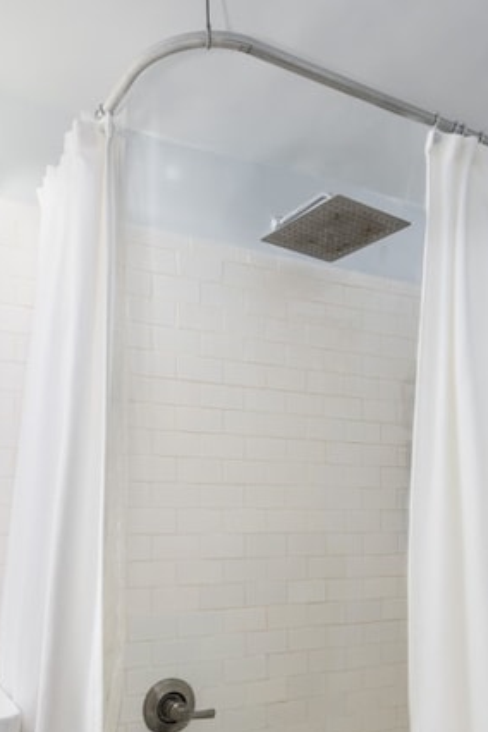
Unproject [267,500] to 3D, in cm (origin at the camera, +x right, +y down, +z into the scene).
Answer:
(7, 47, 213)

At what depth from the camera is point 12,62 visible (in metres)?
1.94

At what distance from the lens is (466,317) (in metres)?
1.53

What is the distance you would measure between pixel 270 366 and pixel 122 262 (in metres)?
0.95

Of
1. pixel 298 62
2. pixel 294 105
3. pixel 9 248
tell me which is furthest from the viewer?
pixel 294 105

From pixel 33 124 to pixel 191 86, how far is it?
1.57 feet

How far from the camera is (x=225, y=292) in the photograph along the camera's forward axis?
2.22m

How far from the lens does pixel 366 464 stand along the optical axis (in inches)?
93.5

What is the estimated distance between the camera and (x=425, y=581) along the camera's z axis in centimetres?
137

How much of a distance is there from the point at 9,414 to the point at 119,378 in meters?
0.60

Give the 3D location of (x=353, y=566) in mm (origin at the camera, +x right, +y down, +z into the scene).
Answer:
(391, 742, 2261)

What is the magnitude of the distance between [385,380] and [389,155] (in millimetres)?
764

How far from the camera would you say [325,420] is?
2321 mm

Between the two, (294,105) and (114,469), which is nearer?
(114,469)

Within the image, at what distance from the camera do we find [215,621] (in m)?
1.92

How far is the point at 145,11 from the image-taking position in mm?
1838

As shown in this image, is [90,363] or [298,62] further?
[298,62]

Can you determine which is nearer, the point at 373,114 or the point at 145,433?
the point at 145,433

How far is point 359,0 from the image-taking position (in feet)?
6.16

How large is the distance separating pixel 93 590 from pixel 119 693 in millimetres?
231

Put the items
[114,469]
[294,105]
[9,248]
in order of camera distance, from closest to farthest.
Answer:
[114,469], [9,248], [294,105]

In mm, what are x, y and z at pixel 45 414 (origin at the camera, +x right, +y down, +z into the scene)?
(-440, 114, 1359)

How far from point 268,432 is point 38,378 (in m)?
0.97
